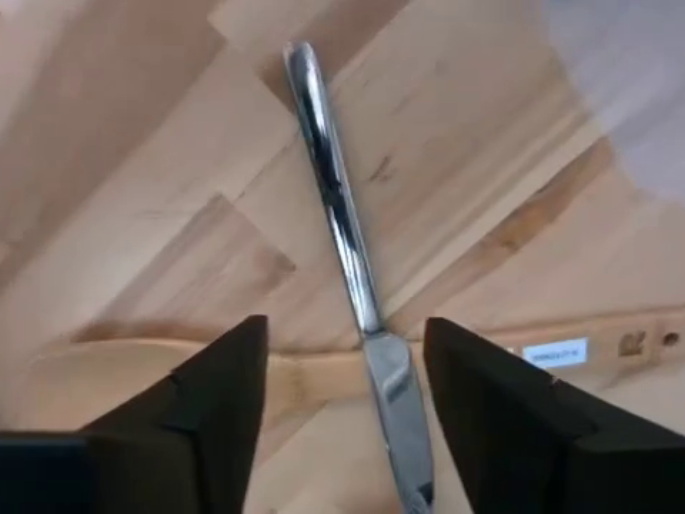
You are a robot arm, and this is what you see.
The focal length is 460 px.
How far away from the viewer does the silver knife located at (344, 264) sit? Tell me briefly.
I'd estimate 19.5 cm.

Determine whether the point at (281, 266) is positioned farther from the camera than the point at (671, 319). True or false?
false

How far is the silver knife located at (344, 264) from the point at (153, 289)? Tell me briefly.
About 8.1 cm apart.

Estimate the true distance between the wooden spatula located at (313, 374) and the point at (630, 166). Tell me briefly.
roughly 16.7 cm

